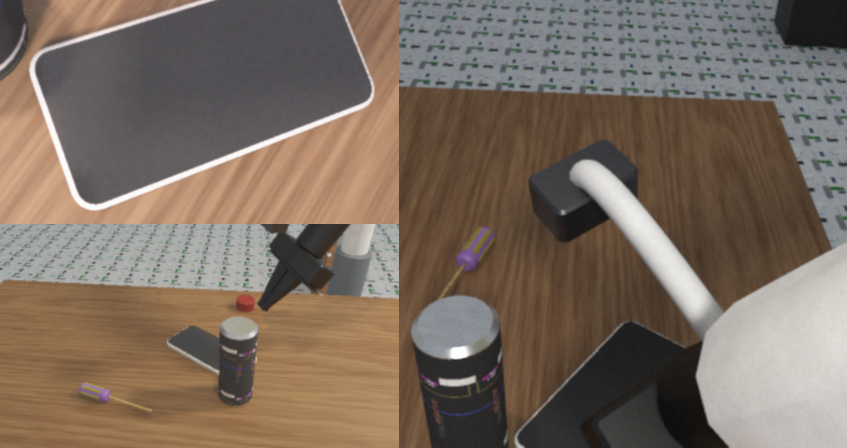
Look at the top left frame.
Under 40cm from the camera, the phone at pixel 198,85?
a. Yes
b. No
=> a
Give an estimate of the distance between the phone at pixel 198,85 and the spot at pixel 174,202.
a. 12cm
b. 6cm
c. 56cm
d. 26cm
=> b
How far is the spot at pixel 174,202 from me, looking through this camera?
a. 75cm
b. 25cm
c. 43cm
d. 130cm
=> b
Find the real distance, not the image one, between the spot at pixel 312,48 and the spot at pixel 219,82.
a. 11cm
b. 8cm
c. 5cm
d. 3cm
=> c
How far from the camera would you say the spot at pixel 219,82 is?
a. 199cm
b. 50cm
c. 100cm
d. 25cm
=> d
how far is it the spot at pixel 128,176 to the spot at pixel 6,119
a. 6cm
b. 11cm
=> a
Under 37cm from the camera, the spot at pixel 312,48?
a. No
b. Yes
=> b
